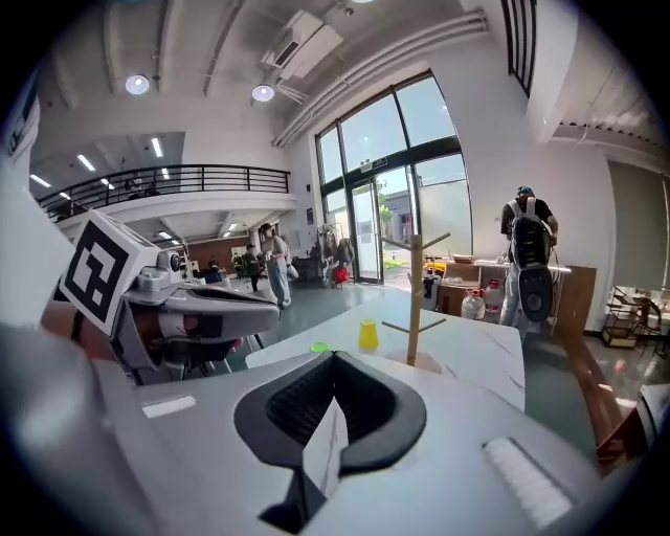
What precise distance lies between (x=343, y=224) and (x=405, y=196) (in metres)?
1.655

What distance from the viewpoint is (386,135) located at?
8.520 ft

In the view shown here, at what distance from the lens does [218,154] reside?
3176 mm

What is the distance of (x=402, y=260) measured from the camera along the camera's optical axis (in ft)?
10.404

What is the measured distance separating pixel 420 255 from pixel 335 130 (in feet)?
16.241

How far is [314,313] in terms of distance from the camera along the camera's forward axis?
267.2 centimetres

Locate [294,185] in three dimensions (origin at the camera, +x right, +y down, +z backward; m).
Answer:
(-1.252, -2.761, -4.545)

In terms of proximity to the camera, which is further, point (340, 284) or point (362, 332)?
point (340, 284)

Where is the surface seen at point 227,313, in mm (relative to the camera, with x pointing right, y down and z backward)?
(-82, 31, -107)

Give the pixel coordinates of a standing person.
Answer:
(530, 261)

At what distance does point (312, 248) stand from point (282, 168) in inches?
118.16

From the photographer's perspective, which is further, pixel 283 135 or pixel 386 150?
pixel 283 135

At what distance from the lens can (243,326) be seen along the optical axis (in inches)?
4.60

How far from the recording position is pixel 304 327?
7.407 ft

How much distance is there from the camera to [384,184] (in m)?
3.010

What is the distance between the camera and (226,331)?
10.7cm

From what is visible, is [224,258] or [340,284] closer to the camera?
[340,284]

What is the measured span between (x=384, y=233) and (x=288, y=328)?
8.720 ft
